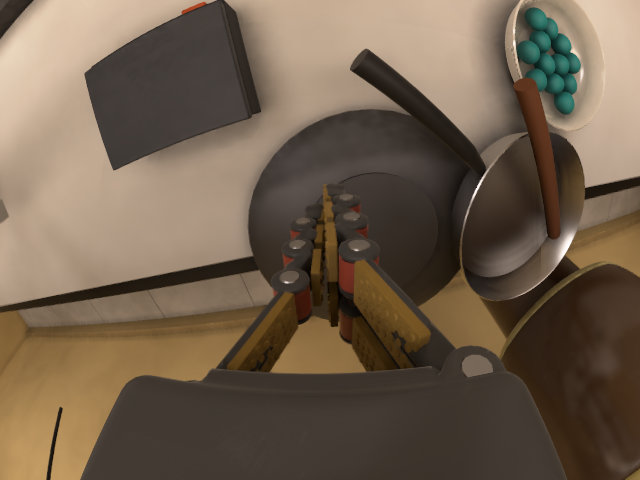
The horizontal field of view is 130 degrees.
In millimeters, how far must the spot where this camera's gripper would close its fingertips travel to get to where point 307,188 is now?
142

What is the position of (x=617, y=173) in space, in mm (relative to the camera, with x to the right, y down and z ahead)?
(549, -123, 300)

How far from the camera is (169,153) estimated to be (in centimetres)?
29.0

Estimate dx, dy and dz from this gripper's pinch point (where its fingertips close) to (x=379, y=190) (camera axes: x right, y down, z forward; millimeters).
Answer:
(61, -46, 129)

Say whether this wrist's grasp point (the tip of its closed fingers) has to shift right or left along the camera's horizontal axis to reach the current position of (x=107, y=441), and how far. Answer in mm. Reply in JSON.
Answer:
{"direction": "left", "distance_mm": 43}

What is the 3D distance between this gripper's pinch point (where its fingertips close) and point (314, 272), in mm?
61

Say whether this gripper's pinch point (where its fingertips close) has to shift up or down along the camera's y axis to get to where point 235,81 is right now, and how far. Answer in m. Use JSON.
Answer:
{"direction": "up", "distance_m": 0.125}

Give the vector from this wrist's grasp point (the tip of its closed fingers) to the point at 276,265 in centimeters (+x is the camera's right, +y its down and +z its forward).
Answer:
(-5.8, 4.0, 18.2)

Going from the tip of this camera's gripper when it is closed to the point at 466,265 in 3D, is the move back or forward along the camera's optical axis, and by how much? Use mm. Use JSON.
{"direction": "forward", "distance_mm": 185}

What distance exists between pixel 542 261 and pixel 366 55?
1.317ft

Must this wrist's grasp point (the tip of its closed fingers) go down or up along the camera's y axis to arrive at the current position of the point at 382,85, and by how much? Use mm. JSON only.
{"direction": "up", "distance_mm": 106}

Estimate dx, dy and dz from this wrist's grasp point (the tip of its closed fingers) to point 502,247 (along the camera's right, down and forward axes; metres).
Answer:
(0.260, 0.018, 0.179)

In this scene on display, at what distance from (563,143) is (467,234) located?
0.18 m

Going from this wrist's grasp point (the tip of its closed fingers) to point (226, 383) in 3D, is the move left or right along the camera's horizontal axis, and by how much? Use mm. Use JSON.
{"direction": "left", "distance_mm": 23}

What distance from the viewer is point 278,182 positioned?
29.9 cm

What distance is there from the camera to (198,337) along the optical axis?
135.3 cm

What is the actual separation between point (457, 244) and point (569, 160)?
217 mm

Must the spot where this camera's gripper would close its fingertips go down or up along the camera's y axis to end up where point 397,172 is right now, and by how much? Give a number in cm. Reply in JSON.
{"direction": "up", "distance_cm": 6.6}

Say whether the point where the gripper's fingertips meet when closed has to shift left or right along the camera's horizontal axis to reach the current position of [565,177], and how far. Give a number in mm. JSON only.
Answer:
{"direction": "right", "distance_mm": 356}

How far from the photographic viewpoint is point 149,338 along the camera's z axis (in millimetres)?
1400
